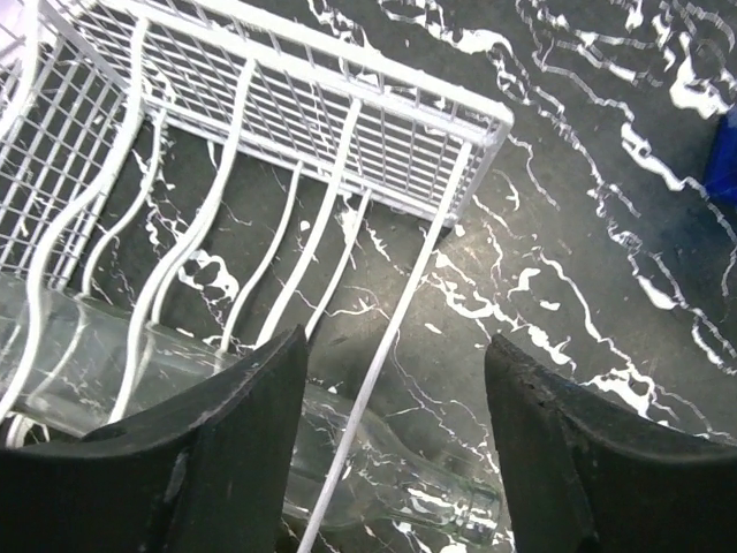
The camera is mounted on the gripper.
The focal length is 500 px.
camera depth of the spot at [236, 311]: 287 millimeters
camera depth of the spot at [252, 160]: 302 millimeters
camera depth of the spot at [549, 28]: 307 millimeters
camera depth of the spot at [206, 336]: 288 millimeters
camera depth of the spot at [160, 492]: 62 millimeters
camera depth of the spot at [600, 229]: 288 millimeters
